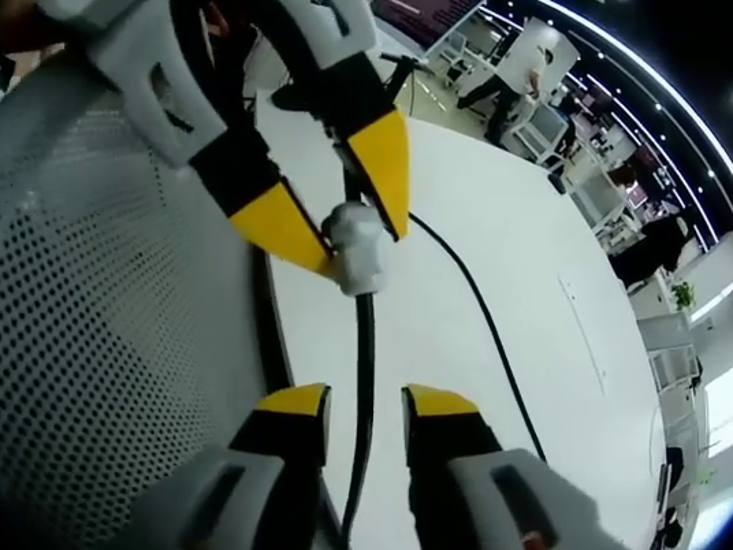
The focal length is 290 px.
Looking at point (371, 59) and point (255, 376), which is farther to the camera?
point (255, 376)

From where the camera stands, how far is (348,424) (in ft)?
0.767

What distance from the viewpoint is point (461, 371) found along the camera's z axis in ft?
1.025

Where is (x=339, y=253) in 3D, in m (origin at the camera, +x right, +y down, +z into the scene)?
(-0.009, -0.008, 0.102)

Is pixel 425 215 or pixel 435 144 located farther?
pixel 435 144

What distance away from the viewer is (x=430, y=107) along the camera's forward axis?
9.992 feet

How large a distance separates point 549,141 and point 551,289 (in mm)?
2683

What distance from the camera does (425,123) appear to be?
24.96 inches

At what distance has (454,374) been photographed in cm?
30.6

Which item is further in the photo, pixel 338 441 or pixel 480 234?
pixel 480 234

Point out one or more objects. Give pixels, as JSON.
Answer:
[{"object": "cable", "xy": [367, 346]}]

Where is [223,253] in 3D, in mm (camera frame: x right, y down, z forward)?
(-145, -20, 267)

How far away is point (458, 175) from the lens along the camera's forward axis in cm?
55.3

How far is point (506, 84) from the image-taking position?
9.316ft

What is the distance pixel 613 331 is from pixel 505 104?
3648mm

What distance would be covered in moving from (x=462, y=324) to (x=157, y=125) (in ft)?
1.180

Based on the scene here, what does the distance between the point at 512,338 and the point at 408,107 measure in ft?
10.010

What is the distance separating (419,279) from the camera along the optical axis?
14.05 inches
